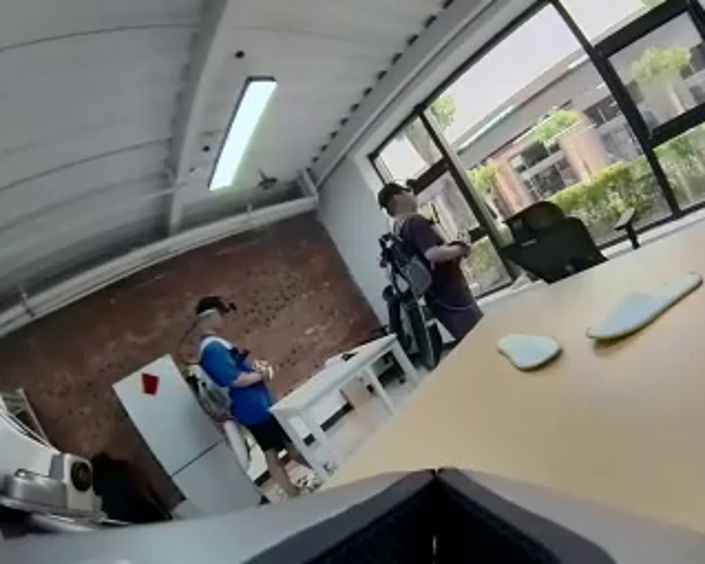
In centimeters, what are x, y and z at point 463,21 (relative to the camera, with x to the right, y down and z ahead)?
(76.6, -214.3, 223.7)

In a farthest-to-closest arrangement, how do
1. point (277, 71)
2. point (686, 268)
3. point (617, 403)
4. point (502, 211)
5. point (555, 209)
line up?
point (502, 211), point (277, 71), point (555, 209), point (686, 268), point (617, 403)

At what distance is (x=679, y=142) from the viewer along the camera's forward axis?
5.419 ft

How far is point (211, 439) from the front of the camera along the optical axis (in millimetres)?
2584

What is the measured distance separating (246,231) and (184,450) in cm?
248.2

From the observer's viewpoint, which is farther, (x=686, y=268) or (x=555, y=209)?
(x=555, y=209)

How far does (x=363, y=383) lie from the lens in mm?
3990

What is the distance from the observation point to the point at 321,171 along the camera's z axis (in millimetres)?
4133

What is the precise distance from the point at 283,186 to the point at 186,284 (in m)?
1.696

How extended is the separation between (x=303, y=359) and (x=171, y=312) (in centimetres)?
149.7

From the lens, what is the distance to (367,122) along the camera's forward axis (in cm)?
334.6

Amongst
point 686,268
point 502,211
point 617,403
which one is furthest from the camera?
point 502,211

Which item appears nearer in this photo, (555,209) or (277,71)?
(555,209)

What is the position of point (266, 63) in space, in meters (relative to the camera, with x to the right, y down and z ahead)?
(-0.669, -1.532, 2.206)

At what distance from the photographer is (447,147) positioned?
317.4 cm

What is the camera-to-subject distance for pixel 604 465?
0.834ft

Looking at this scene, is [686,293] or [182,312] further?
[182,312]

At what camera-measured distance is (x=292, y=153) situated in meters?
3.682

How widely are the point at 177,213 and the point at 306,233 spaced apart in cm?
171.8

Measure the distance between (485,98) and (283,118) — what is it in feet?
6.145

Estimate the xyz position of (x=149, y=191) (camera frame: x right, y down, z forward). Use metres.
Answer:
(-1.825, -0.800, 2.866)

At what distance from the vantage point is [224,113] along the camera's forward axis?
2500 mm

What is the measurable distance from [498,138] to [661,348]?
10.062ft
